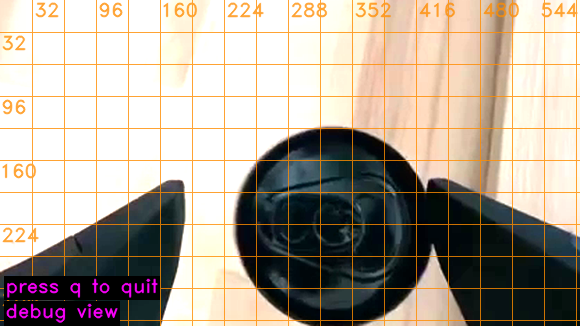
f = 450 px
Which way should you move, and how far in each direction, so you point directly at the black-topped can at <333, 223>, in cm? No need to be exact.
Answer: Right: 1 cm and down: 1 cm.
